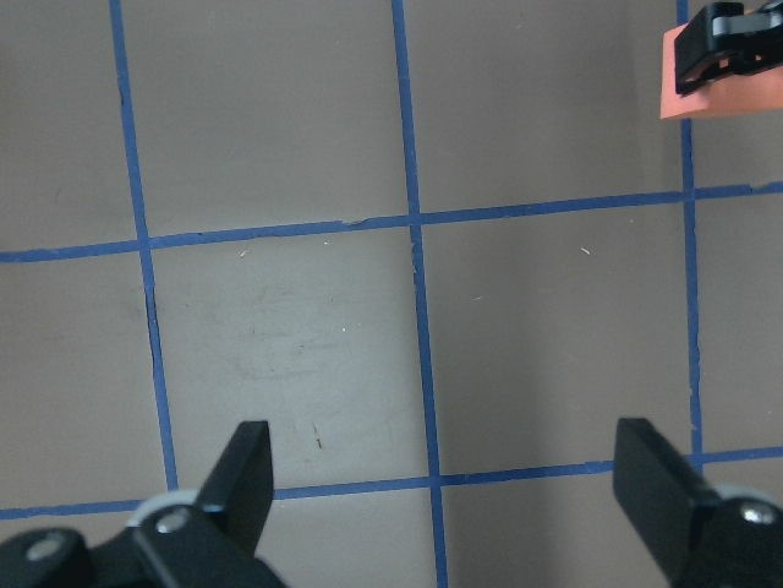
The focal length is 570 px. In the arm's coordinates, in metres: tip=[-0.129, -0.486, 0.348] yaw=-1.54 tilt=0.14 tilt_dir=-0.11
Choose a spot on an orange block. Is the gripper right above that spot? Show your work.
Orange block: pixel (735, 94)
Going straight down, the gripper lands at: (416, 308)
Gap right in the picture: about 0.188 m
Gap up in the picture: about 0.141 m
Picture right, in the arm's axes = (cos(yaw), sin(yaw)) = (cos(-1.54), sin(-1.54)) = (0.031, -1.000)
Picture up, in the arm's axes = (-sin(yaw), cos(yaw)) = (1.000, 0.031)
Move = gap right * picture right + gap up * picture up = 0.188 * (0.031, -1.000) + 0.141 * (1.000, 0.031) = (0.147, -0.184) m
Goal = tip + move = (-0.129, -0.486) + (0.147, -0.184) = (0.018, -0.670) m
Length of the move = sqrt(0.147^2 + (-0.184)^2) = 0.236 m
Lined up (within 0.02 m)? 0.236 >= 0.02, so no
